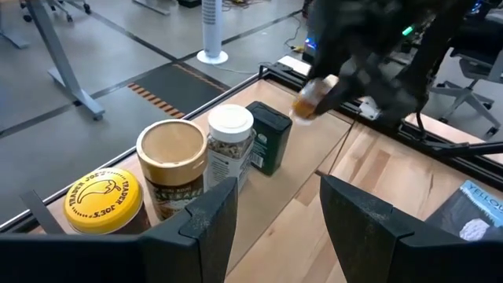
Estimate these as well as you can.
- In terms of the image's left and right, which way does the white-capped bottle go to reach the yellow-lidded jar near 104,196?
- left
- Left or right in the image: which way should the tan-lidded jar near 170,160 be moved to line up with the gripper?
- right
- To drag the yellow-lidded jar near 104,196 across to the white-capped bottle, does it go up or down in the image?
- up
